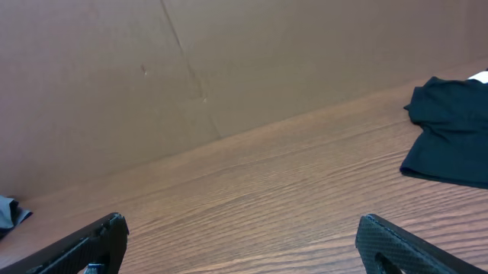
1. Still short of the cloth at 446,159 after the jaws advance 4 inches straight ahead?
Yes
2. To center the gripper on the cloth at 446,159, go left or right?
Right
